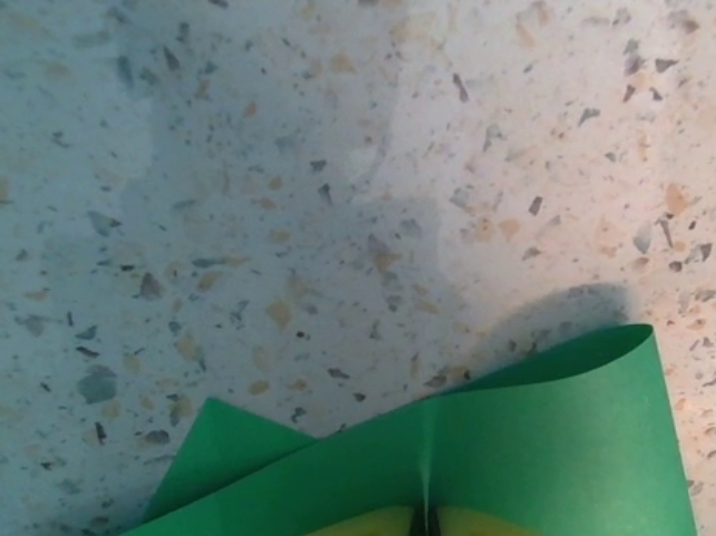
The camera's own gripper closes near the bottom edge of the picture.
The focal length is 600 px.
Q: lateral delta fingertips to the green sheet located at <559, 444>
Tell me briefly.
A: Best guess: 1.9 cm to the right.
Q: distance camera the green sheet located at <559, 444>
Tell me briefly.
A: The green sheet located at <559, 444> sits about 8.4 cm away.
